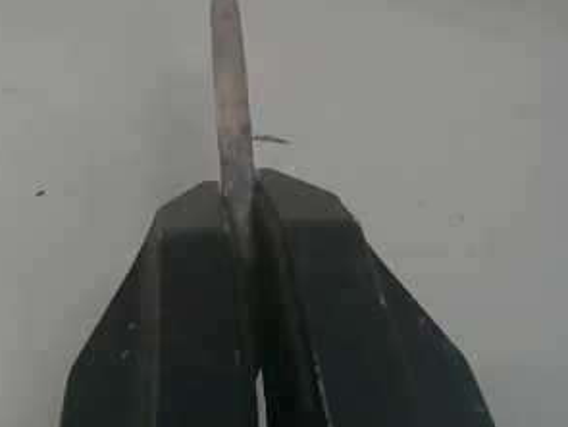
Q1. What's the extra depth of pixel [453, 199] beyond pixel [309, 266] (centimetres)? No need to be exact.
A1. 6cm

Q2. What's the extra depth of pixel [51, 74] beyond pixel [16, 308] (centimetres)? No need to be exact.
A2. 2cm

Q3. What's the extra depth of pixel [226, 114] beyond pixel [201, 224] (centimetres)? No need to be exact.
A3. 3cm

